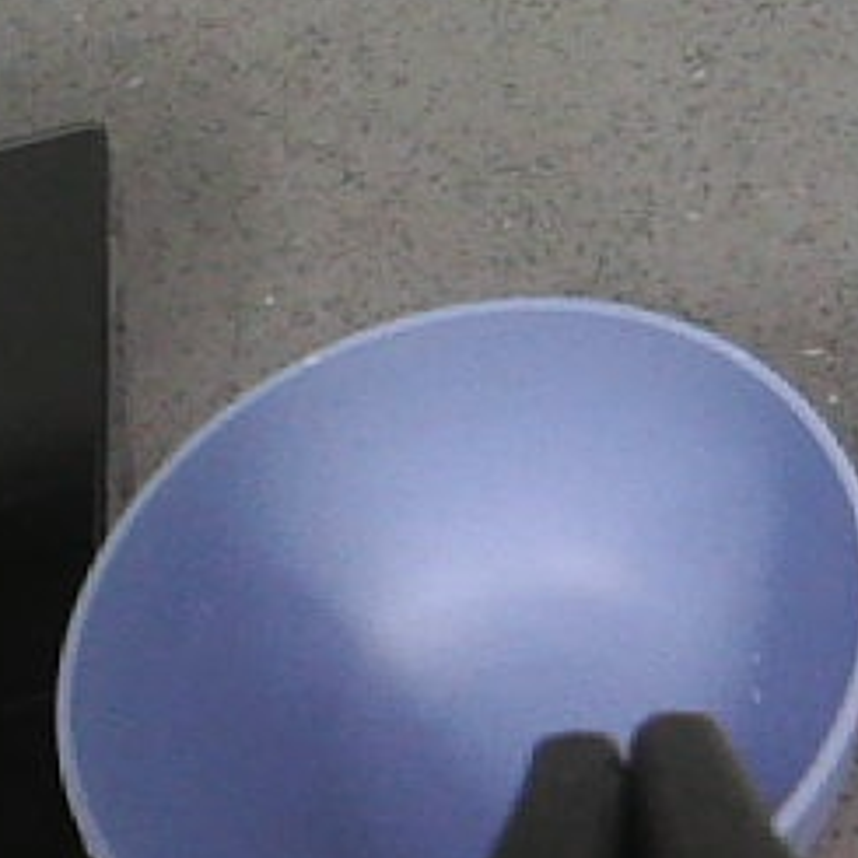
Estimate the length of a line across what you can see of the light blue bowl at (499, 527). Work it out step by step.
Actual size ≈ 14.8 cm
Opposite edges: (70, 794), (855, 483)
Size in pixels = sqrt((855 - 70)^2 + (794 - 483)^2) = 844 px
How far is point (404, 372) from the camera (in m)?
0.364
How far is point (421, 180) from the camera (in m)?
0.504
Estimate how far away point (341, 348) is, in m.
0.358
